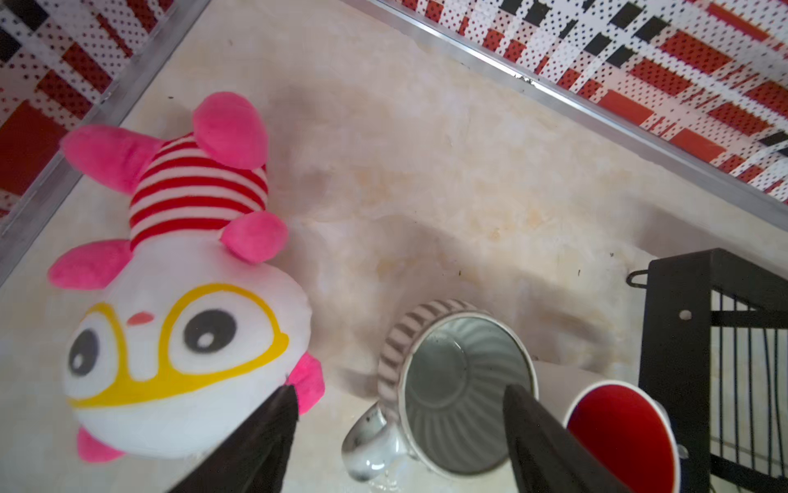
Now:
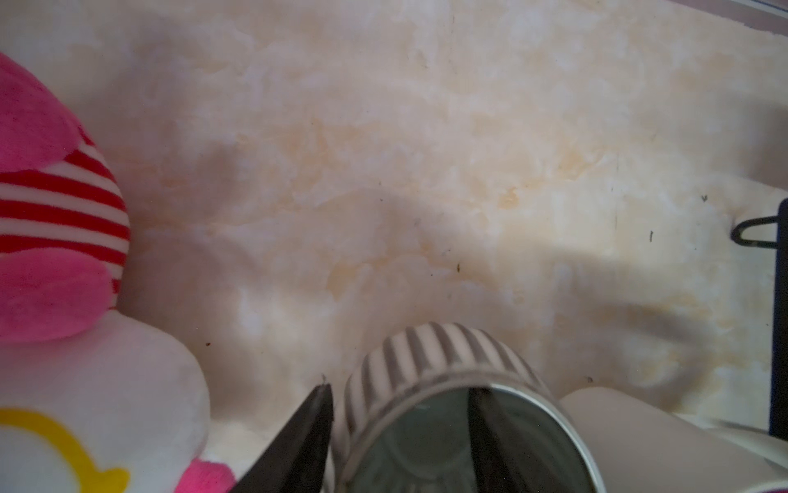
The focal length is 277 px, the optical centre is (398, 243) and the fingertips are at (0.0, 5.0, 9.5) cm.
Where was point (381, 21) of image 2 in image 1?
[427, 113]
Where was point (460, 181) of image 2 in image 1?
[465, 219]
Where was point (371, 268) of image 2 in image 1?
[404, 264]
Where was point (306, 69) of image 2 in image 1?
[378, 133]
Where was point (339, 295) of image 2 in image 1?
[382, 278]
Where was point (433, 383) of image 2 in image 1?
[456, 312]
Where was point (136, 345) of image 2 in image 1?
[283, 278]
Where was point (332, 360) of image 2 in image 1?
[373, 319]
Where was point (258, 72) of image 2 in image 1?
[347, 130]
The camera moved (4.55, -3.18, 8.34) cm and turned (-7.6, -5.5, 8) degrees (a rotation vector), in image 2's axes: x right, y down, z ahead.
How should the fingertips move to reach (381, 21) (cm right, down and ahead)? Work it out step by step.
Match in image 1: (427, 113)
Lens distortion: small
Without the rotation = (427, 113) rotated by (7.6, 5.5, -8) degrees = (435, 58)
Disparity in x = 435 - 381 = 54 px
Pixels from centre = 435 - 398 = 37 px
Depth = (focal length * move right - pixels from centre * move ahead) / disparity = (277 * 4.55 - 37 * 8.34) / 54 = (1260.35 - 308.58) / 54 = 951.77 / 54 = 17.6 cm
Right of the camera ≈ -1.1 cm
Down from the camera ≈ -13.3 cm
Offset = (right, down, depth) - fingertips = (-1.1, -13.3, 17.6) - (0.0, 5.0, 9.5) = (-1.1, -18.3, 8.1) cm
Between the fingers? no
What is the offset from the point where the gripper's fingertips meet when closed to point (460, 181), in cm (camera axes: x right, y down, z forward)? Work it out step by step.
Match in image 1: (465, 219)
Lens distortion: small
Without the rotation = (465, 219) rotated by (7.6, 5.5, -8) degrees = (489, 169)
Disparity in x = 489 - 460 = 29 px
Pixels from centre = 489 - 398 = 91 px
Depth = (focal length * move right - pixels from centre * move ahead) / disparity = (277 * 4.55 - 91 * 8.34) / 29 = (1260.35 - 758.94) / 29 = 501.41 / 29 = 17.3 cm
Right of the camera ≈ 3.9 cm
Down from the camera ≈ -3.6 cm
Offset = (right, down, depth) - fingertips = (3.9, -3.6, 17.3) - (0.0, 5.0, 9.5) = (3.9, -8.6, 7.8) cm
Between the fingers? no
